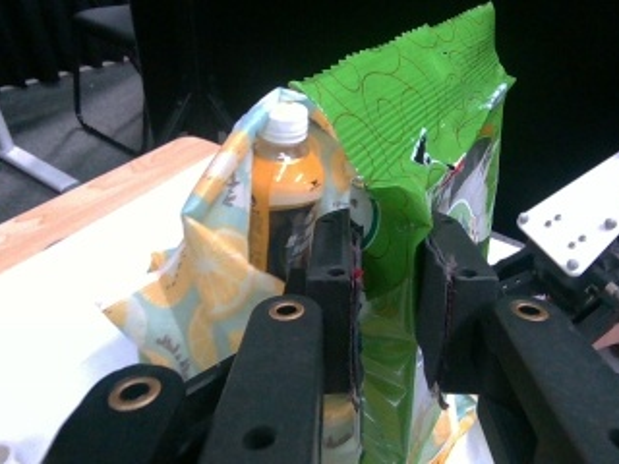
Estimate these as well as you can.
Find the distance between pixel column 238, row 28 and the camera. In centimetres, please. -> 130.7
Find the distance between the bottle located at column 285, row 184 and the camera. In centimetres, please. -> 26.0
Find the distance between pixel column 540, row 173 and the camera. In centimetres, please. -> 108.8
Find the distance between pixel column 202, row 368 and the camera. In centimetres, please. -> 21.3
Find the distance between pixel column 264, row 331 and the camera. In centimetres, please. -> 6.8
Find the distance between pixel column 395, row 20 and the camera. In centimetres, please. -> 106.9
